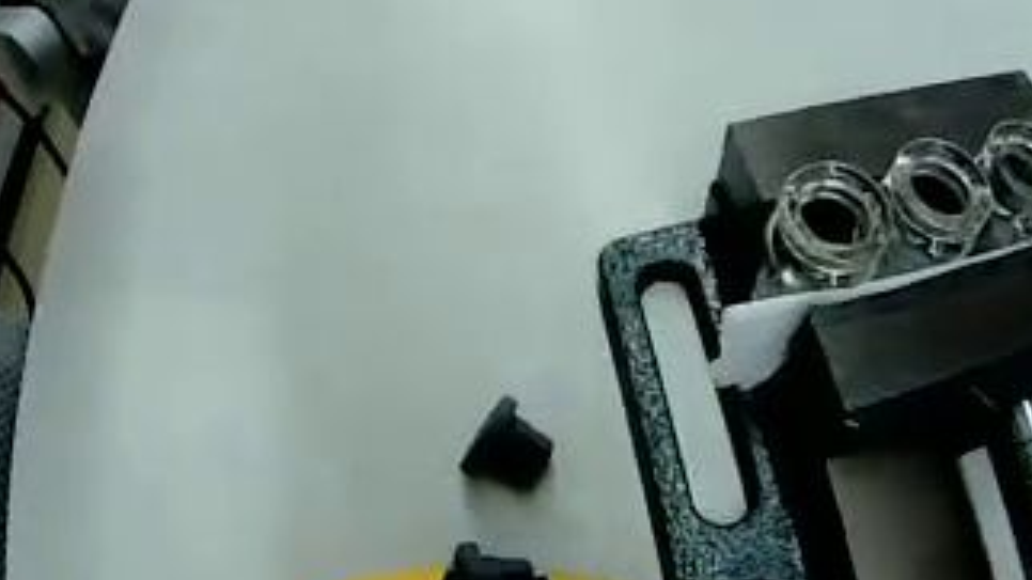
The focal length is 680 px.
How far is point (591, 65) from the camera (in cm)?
19.6
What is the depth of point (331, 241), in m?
0.18
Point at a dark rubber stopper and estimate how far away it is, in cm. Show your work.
Position in the image: (507, 450)
Opposite edges: (479, 429), (547, 472)
Apparent size = sqrt((547 - 479)**2 + (472 - 429)**2) = 80 px
Physical size ~ 1.6 cm
Distance from the camera = focal length * physical size / apparent size = 680 * 1.6 / 80 = 13.6 cm
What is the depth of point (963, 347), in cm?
8.8
